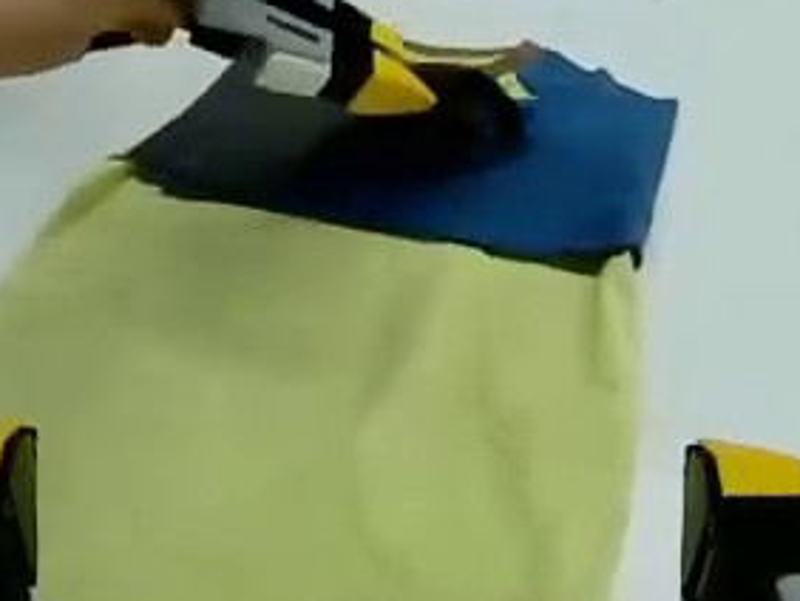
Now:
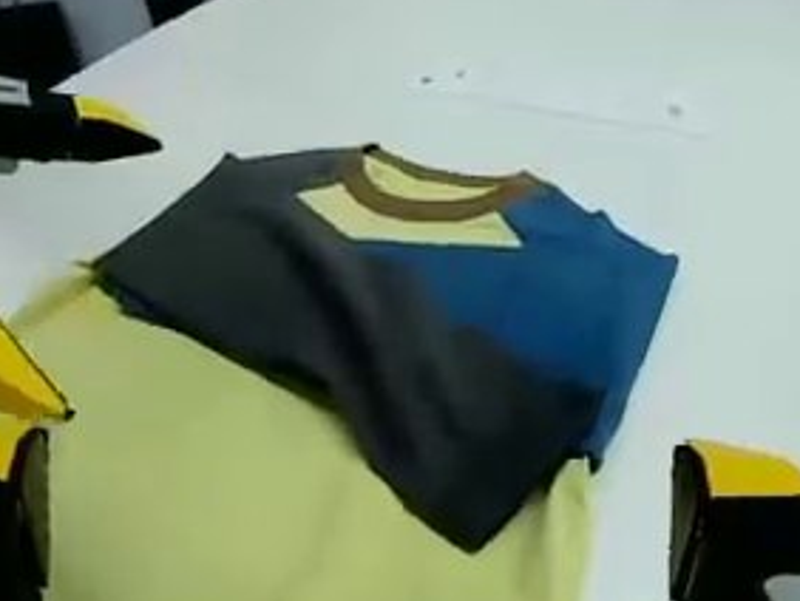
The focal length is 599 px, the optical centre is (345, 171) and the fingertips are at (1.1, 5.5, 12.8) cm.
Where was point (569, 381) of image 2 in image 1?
[596, 202]
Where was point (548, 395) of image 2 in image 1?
[581, 213]
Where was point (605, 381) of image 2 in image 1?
[629, 196]
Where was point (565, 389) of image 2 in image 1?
[595, 208]
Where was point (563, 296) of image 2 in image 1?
[578, 136]
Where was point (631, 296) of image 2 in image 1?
[639, 133]
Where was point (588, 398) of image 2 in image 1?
[617, 211]
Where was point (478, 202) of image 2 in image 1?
[488, 69]
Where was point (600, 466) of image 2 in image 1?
[641, 262]
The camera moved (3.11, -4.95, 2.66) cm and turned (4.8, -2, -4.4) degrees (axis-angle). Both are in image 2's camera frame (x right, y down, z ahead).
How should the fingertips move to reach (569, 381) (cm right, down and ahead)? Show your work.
In image 1: (596, 202)
Lens distortion: too large to triangulate
Estimated depth ≈ 24.9 cm
Right of the camera ≈ 10.2 cm
Down from the camera ≈ 9.7 cm
From the fingertips = (right, down, depth) − fingertips = (10.2, 9.7, 24.9) − (1.1, 5.5, 12.8) = (9.1, 4.2, 12.1) cm
If I closed now, would that point be between the fingertips? no
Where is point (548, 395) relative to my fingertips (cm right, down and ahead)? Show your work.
In image 1: (581, 213)
Lens distortion: too large to triangulate
Estimated depth ≈ 24.6 cm
Right of the camera ≈ 9.2 cm
Down from the camera ≈ 10.1 cm
From the fingertips = (right, down, depth) − fingertips = (9.2, 10.1, 24.6) − (1.1, 5.5, 12.8) = (8.1, 4.6, 11.8) cm
If I closed now, would that point be between the fingertips? no
